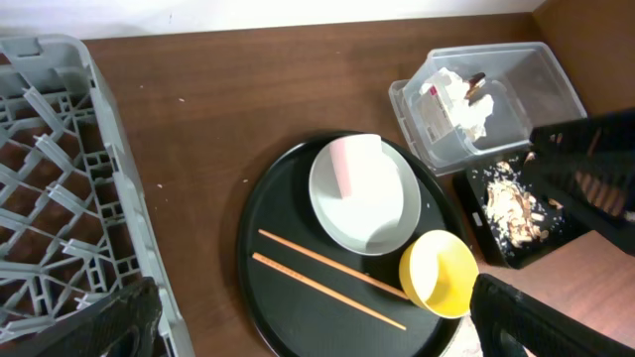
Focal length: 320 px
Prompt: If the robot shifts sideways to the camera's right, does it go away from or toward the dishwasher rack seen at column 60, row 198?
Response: Away from

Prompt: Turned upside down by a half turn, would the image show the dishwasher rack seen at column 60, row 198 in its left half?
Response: No

